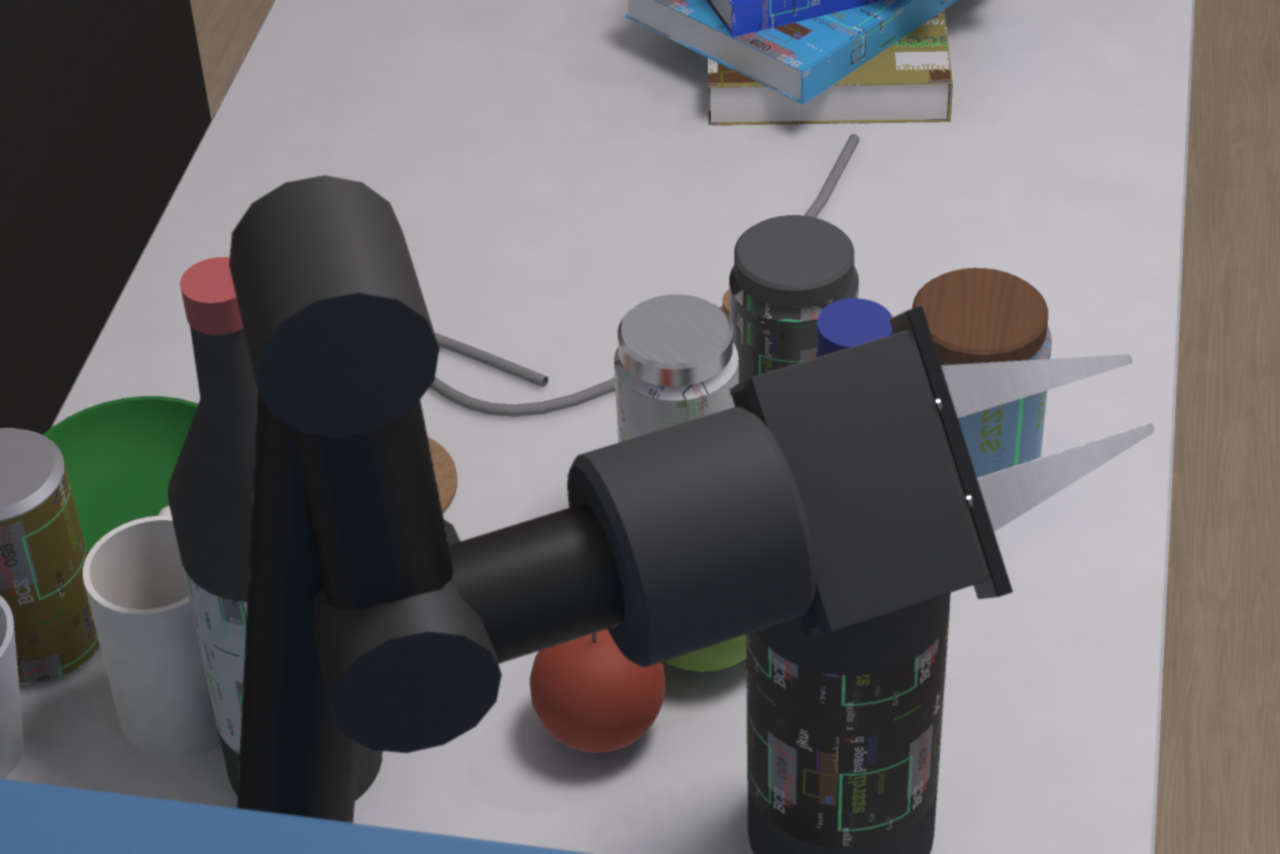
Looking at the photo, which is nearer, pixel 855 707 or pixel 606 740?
pixel 855 707

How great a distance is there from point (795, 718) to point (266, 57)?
77.8cm

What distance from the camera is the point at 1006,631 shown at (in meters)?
1.306

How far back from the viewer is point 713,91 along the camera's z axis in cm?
162.4

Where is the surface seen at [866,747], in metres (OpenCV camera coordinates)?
(0.098, 0.138, 1.110)

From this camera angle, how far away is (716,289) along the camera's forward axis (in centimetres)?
151.7

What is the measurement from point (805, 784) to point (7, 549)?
1.316 feet

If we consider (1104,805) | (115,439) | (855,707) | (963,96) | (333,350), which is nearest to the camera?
(333,350)

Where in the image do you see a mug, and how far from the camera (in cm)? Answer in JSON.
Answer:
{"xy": [150, 639], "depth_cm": 120.5}

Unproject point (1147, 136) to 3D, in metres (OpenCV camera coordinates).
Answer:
(0.318, -0.182, 1.615)

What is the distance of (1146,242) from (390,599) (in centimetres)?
84.4

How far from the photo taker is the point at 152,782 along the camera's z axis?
1251 mm

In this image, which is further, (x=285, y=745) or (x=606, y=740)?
(x=606, y=740)

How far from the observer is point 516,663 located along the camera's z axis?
4.268ft

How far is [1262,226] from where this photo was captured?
9.441ft

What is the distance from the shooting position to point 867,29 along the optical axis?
1617mm

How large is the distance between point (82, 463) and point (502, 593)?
0.644 meters

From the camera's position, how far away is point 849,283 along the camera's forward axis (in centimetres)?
131.6
